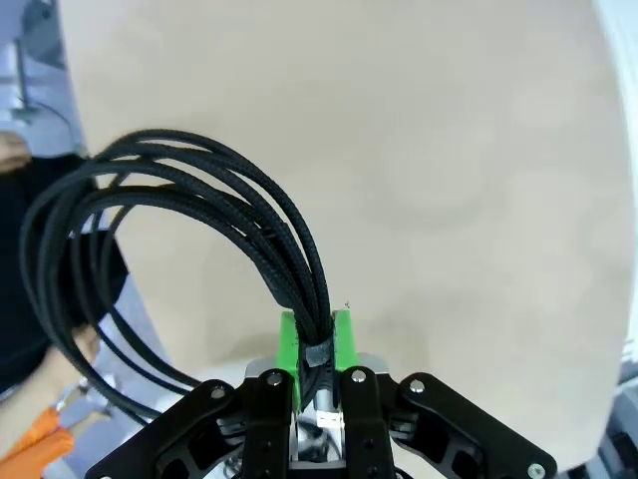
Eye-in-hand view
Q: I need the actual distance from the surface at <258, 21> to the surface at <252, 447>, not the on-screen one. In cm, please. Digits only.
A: 34.0
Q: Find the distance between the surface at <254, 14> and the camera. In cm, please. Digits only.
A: 29.0
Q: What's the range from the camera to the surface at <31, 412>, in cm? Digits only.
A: 39.8
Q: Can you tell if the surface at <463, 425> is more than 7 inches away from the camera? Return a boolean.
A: False
